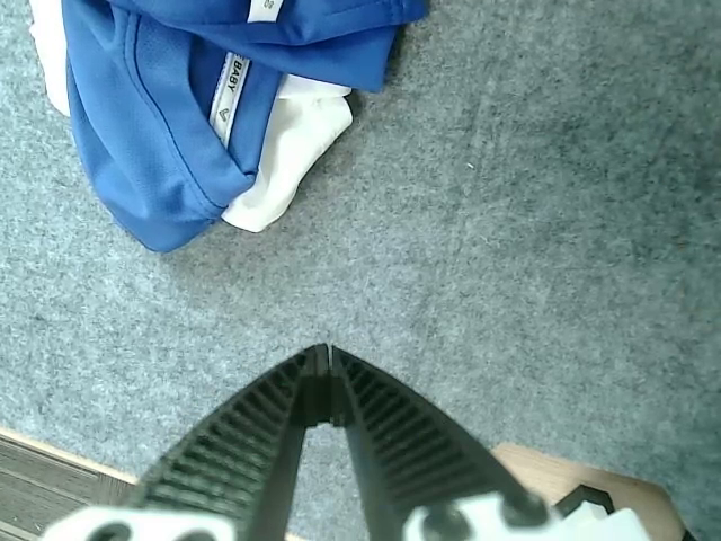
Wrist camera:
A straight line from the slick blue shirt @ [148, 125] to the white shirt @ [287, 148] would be 6.0 centimeters long.
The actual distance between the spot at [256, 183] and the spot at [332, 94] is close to 5.3 centimeters.
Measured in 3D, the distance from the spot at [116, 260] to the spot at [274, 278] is 9.4 centimeters.
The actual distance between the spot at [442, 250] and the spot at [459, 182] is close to 3.4 centimeters.
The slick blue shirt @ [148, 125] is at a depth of 21.8 centimeters.
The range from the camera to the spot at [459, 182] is 24.3 centimeters.
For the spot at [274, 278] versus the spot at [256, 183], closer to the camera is the spot at [256, 183].
